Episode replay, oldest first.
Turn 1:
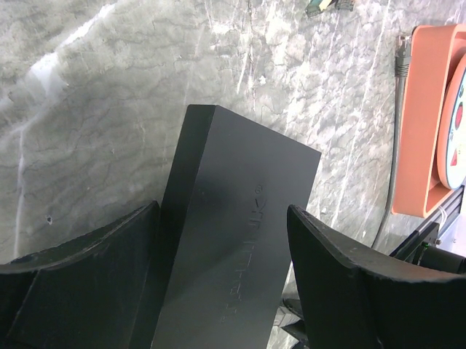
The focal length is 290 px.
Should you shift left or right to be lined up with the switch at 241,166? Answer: Right
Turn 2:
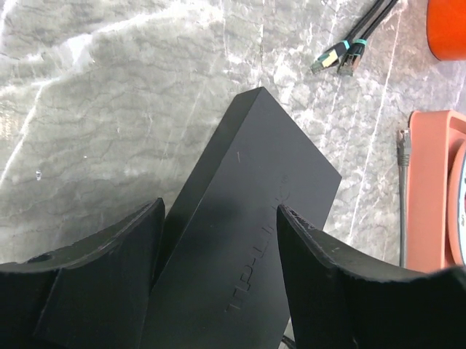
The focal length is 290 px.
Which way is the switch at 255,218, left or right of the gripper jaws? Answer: Right
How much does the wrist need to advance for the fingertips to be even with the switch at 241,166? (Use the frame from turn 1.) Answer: 0.021 m
